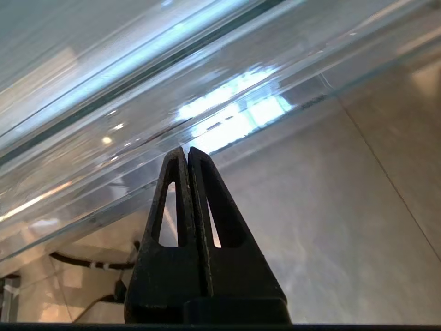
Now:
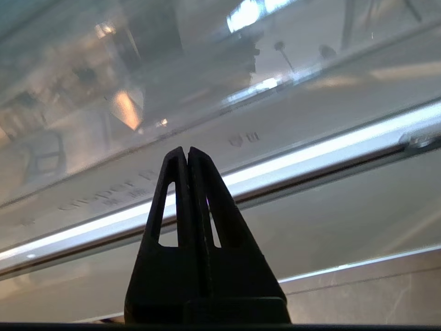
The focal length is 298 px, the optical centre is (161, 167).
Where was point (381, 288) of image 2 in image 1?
[298, 168]
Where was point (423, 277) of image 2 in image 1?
[324, 152]
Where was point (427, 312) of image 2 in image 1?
[329, 177]
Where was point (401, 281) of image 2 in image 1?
[310, 159]
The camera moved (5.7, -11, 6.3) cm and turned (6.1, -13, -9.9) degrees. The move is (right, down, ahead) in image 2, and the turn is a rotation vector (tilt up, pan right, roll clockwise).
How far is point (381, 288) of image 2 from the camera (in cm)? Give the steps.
In image 1: (298, 168)
Lens distortion: too large to triangulate
Depth by eye ~ 69.9 cm
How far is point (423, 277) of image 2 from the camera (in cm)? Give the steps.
In image 1: (324, 152)
Lens distortion: too large to triangulate
Depth by eye ~ 66.9 cm
